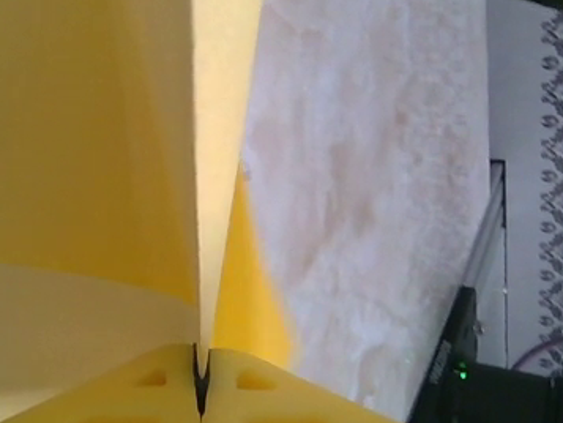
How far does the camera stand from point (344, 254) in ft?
0.879

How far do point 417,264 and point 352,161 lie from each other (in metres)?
0.132

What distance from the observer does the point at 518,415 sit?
0.409 metres

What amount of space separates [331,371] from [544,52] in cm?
46.5

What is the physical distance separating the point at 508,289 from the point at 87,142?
727 mm

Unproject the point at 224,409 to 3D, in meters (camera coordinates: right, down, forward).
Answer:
(-0.007, 0.023, 0.074)

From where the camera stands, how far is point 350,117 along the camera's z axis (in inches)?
10.39

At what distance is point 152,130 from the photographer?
7.9 cm

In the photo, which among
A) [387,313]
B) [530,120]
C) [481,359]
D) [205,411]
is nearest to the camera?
[205,411]

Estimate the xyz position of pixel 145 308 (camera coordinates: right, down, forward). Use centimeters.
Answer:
(-1.9, 1.3, 8.5)

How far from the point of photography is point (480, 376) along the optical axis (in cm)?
43.1

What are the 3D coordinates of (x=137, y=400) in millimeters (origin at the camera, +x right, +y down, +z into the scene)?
(-17, 23, 75)

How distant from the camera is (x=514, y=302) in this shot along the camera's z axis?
748 mm

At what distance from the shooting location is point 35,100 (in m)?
0.077

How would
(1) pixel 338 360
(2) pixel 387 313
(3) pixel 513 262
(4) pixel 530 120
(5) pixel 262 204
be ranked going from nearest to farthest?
(5) pixel 262 204 < (1) pixel 338 360 < (2) pixel 387 313 < (4) pixel 530 120 < (3) pixel 513 262

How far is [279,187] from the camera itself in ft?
0.684

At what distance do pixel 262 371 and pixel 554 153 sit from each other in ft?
2.089

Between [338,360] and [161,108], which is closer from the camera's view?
[161,108]

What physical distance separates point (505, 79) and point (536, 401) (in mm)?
337

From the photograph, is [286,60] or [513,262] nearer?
[286,60]

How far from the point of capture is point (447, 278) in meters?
0.460

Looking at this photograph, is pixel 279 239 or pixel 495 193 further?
pixel 495 193

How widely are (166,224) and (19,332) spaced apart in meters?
0.031
